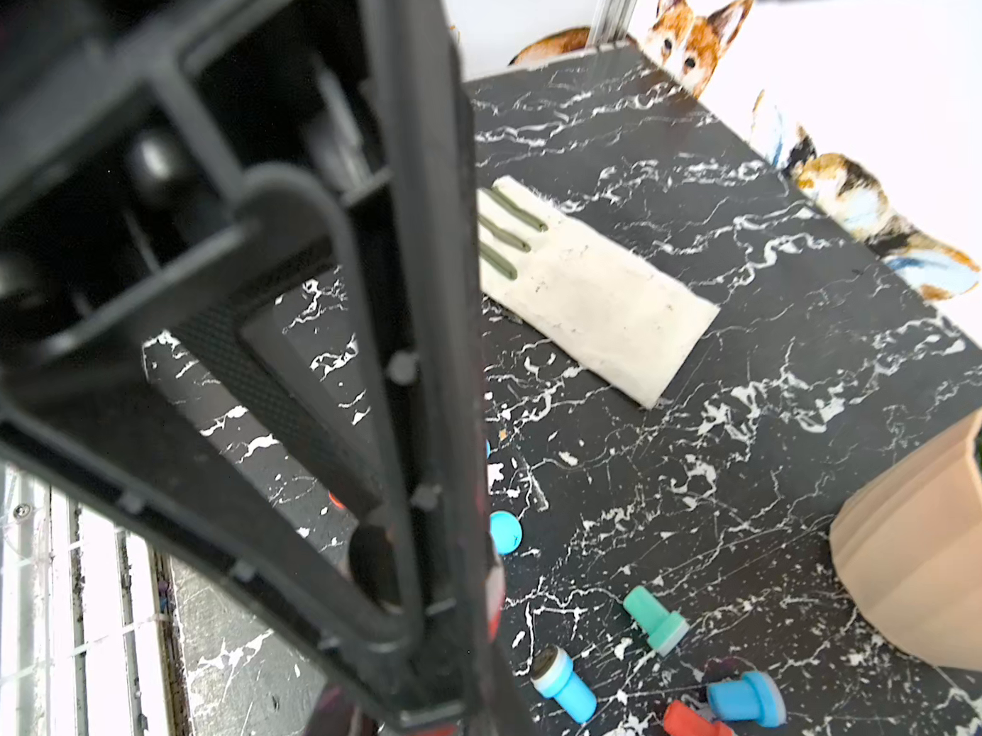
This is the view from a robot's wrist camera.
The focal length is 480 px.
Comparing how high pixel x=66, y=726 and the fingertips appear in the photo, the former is lower.
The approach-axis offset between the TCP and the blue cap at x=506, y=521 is 196 millimetres.
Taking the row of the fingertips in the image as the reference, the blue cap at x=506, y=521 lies above it.
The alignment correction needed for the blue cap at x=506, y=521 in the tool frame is 54 millimetres to the right and 151 millimetres down.
